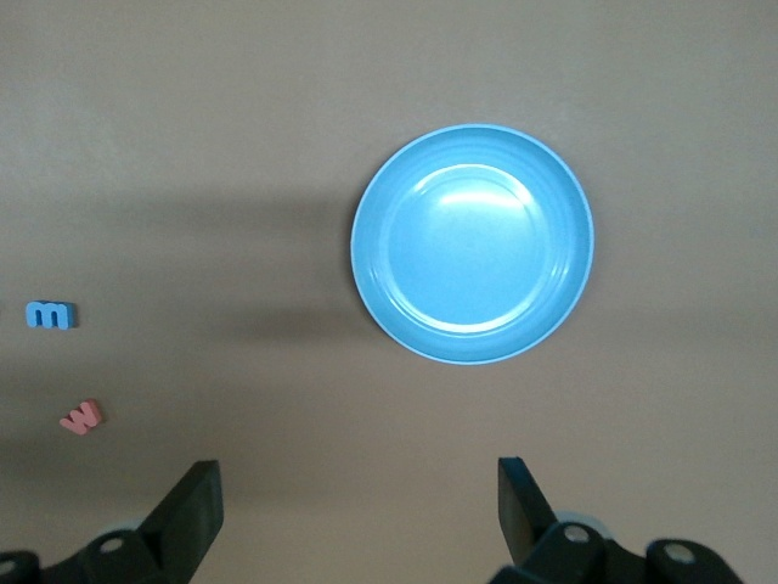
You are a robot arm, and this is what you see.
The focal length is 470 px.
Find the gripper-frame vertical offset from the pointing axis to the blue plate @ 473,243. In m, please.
Move the gripper 0.074 m up.

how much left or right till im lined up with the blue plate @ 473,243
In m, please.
Approximately 0.083 m right.

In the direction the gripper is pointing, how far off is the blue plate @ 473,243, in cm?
About 24.7 cm.

